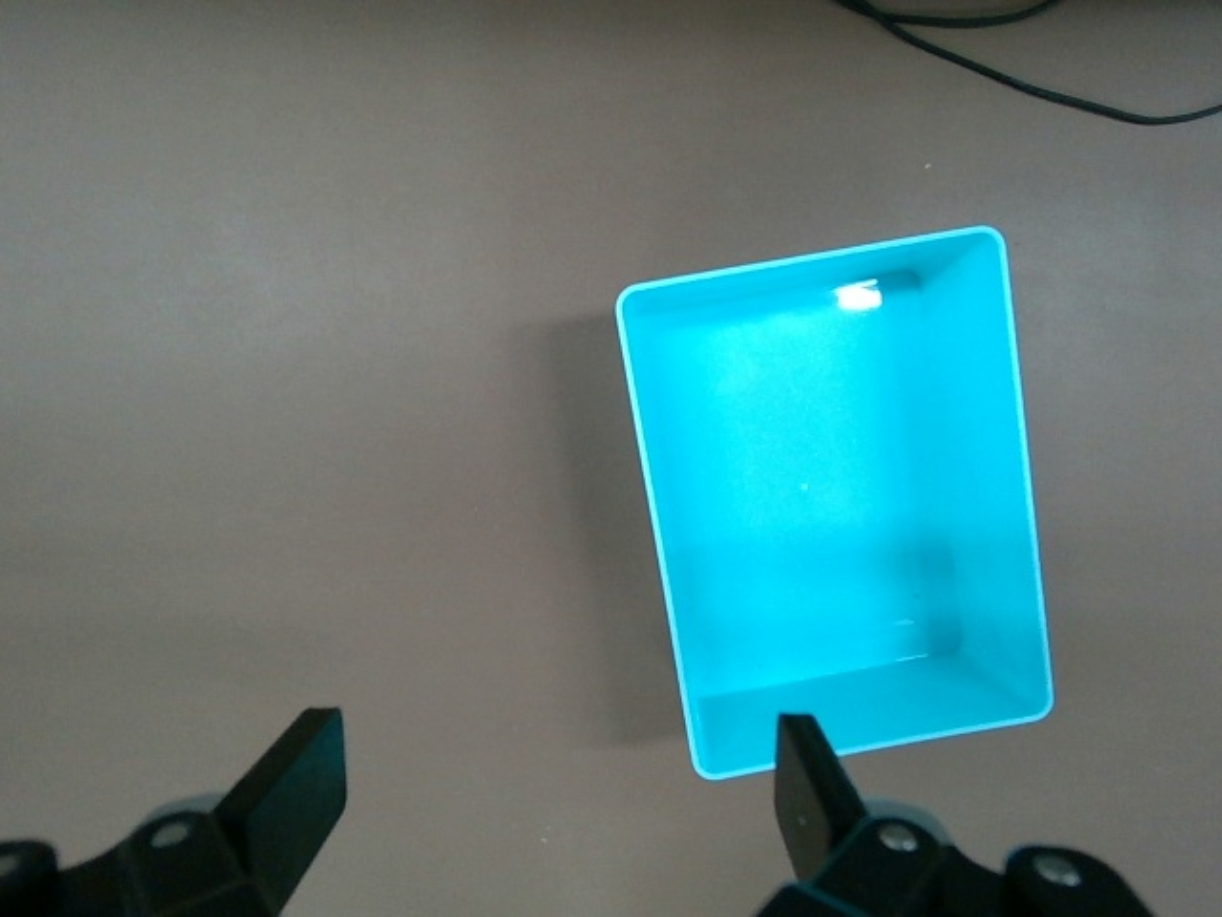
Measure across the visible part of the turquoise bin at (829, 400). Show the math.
Physical span ≈ 25.3 cm
Edges: (655, 534), (1028, 471)
Apparent span = √((1028 - 655)² + (534 - 471)²) = 378 px
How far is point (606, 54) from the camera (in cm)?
52.3
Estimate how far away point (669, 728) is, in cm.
57.8
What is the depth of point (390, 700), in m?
0.570
